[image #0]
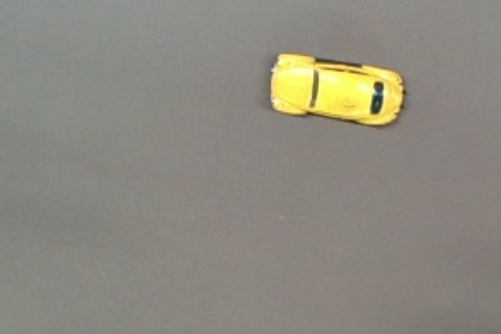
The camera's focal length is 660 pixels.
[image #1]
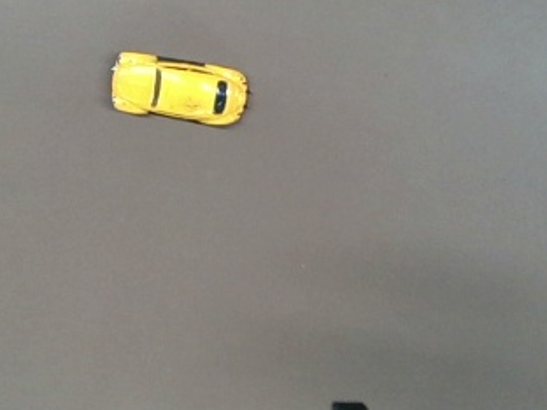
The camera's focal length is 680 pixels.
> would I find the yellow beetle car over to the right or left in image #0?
Right
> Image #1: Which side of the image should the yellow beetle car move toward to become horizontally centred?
Right
